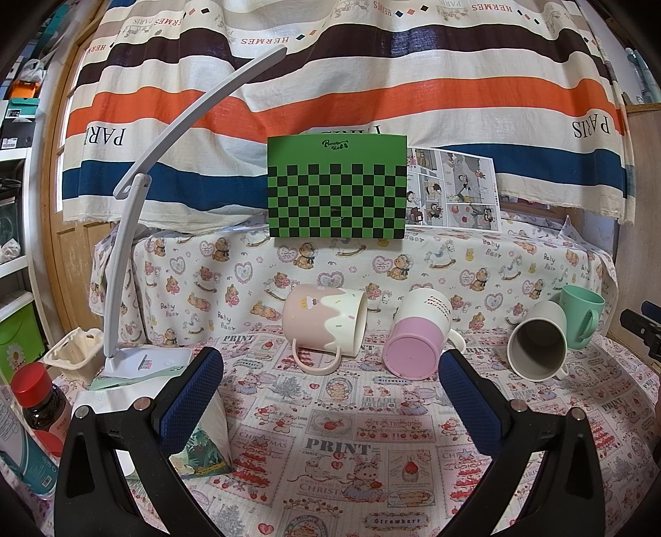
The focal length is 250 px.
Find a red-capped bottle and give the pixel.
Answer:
(41, 400)

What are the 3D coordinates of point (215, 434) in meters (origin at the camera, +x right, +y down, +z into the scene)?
(-0.087, 0.121, 0.152)

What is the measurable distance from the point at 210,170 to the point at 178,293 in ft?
0.70

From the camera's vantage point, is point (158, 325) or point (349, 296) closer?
point (349, 296)

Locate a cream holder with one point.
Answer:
(74, 351)

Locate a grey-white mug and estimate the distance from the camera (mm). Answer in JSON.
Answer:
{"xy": [537, 343], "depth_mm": 296}

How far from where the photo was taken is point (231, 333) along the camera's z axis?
0.38 metres

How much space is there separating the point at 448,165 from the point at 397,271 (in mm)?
244

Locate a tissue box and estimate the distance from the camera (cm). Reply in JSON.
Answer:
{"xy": [198, 438], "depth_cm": 13.8}

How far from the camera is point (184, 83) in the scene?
0.27 metres

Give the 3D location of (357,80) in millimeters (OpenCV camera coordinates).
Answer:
(45, -312, 316)

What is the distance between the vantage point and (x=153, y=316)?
372 millimetres

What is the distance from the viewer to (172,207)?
330 millimetres

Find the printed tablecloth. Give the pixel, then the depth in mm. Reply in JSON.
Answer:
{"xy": [330, 454], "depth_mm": 169}

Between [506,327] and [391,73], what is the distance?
0.51 metres

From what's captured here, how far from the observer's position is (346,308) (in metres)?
0.28

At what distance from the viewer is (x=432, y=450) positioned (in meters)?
0.16

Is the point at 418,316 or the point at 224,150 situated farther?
the point at 224,150

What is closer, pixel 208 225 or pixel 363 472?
pixel 363 472

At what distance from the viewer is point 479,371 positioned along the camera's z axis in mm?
260

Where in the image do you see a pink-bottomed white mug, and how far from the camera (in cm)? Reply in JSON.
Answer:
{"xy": [417, 335], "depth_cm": 24.0}

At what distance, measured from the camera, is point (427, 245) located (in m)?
0.33

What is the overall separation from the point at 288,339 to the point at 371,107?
0.41 m
